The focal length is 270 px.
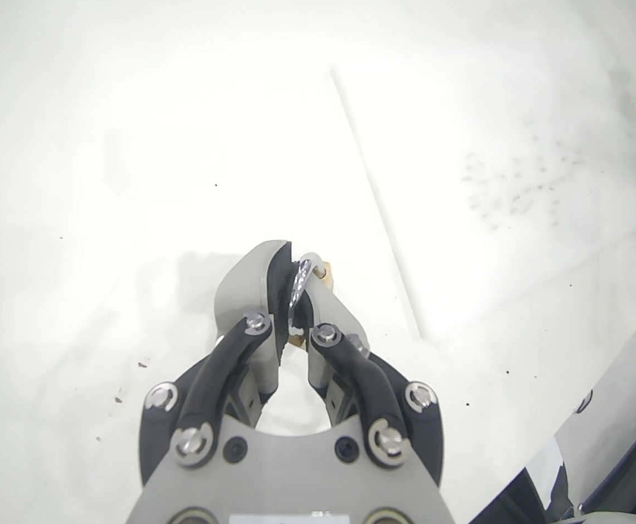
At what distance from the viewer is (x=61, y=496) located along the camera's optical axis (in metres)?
0.13

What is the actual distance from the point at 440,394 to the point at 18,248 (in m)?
0.28

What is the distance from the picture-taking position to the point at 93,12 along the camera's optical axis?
136 millimetres

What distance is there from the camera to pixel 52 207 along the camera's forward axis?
129 mm

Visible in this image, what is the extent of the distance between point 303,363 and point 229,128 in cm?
15.4

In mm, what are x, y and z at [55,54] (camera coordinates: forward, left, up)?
(130, 152, 122)

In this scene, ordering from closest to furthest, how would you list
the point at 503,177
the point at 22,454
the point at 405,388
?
1. the point at 405,388
2. the point at 22,454
3. the point at 503,177

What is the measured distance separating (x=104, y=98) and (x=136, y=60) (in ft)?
0.10

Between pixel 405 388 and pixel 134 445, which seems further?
pixel 134 445

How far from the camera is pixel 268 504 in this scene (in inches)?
1.94

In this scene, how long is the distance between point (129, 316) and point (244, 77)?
16.0 cm

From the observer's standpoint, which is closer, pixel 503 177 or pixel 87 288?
pixel 87 288

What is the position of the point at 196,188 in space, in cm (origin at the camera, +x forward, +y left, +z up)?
(15.1, 7.2, 4.4)

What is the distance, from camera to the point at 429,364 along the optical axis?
0.635ft

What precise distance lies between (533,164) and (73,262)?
0.33m

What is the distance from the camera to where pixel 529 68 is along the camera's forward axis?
22.5cm

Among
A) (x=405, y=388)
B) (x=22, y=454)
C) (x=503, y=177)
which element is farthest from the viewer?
(x=503, y=177)

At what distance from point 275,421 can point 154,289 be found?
0.364 ft

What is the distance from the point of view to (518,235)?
21.5 centimetres

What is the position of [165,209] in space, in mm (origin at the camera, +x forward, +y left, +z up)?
(146, 88, 31)

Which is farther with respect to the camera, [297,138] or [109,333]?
[297,138]

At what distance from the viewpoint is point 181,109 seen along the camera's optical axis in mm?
150

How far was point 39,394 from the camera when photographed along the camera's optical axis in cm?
12.5
